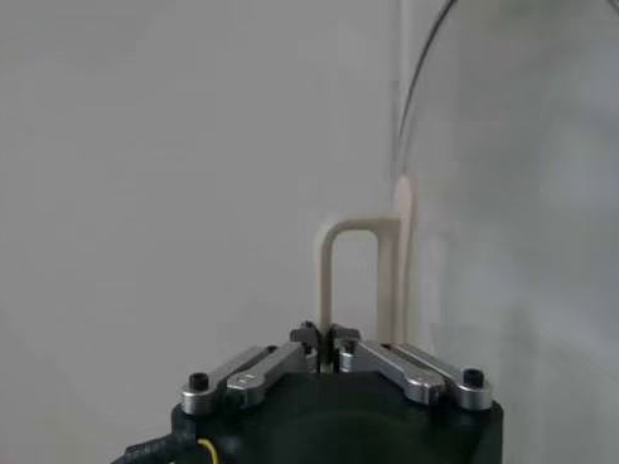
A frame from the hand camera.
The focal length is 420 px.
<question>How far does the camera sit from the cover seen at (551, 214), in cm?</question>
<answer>approximately 21.3 cm</answer>
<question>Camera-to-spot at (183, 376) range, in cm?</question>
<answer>approximately 58.5 cm</answer>
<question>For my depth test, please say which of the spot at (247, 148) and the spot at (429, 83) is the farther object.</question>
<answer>the spot at (247, 148)</answer>
